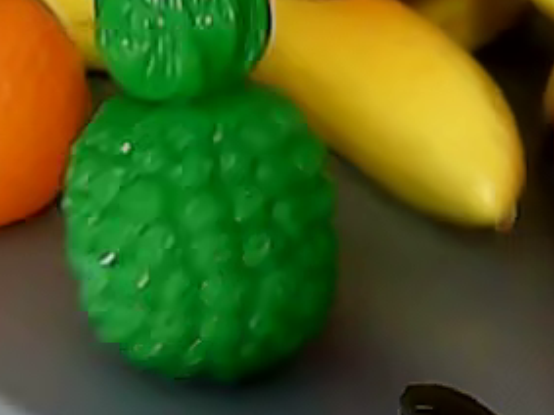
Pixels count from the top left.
- depth check: the banana near (382, 108) vs the green pineapple near (196, 188), which is farther
- The banana.
- Which of the two, pixel (224, 271) or pixel (14, 173), is further from the camera?
- Pixel (14, 173).
- For this photo, is pixel (277, 206) or pixel (414, 147) closer to the camera?
- Pixel (277, 206).
- Checking: how far is pixel (343, 114) from my camera right now? Measure in millimetres.
- ~278 millimetres.
- Work out how far the green pineapple near (196, 188) is from pixel (83, 204). Measure in millimetres.
- ~20 millimetres.
